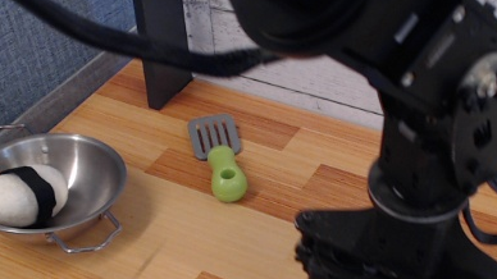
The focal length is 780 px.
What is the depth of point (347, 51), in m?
0.21
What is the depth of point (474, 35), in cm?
22.7
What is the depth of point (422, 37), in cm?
21.9
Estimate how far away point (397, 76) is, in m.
0.22
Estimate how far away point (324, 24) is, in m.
0.18
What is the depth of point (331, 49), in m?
0.21
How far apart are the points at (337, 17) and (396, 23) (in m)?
0.04
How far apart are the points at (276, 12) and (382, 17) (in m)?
0.04
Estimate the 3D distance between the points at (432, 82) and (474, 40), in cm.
1.7
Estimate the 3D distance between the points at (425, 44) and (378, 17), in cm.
1.9
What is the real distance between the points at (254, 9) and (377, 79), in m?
0.04
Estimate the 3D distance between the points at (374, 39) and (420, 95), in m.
0.03
